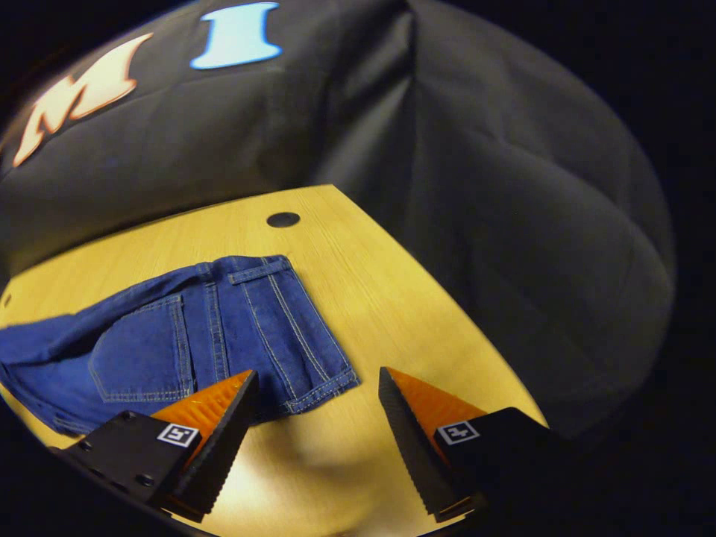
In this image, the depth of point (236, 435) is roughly 7.4 centimeters.
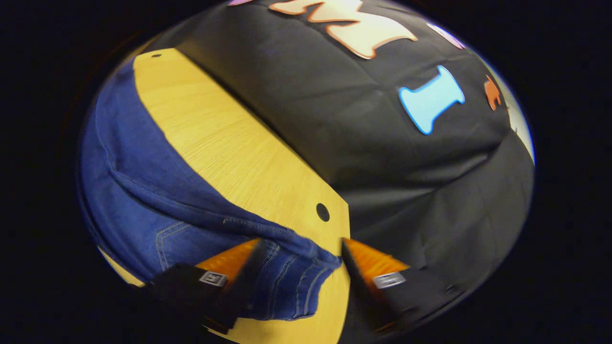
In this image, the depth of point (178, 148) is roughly 18.6 centimeters.
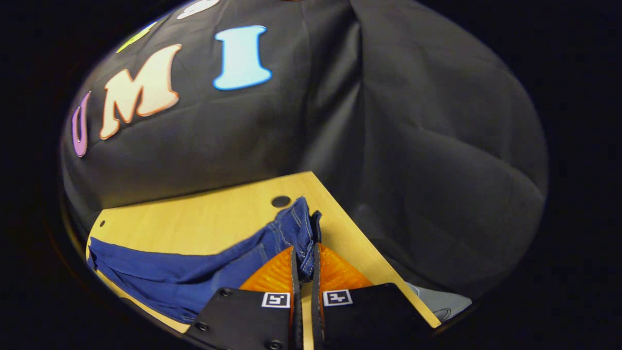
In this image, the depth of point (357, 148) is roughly 61.5 centimeters.
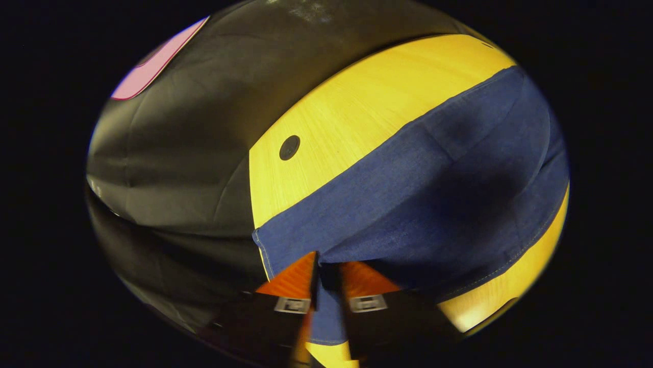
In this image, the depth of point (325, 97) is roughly 36.4 centimeters.
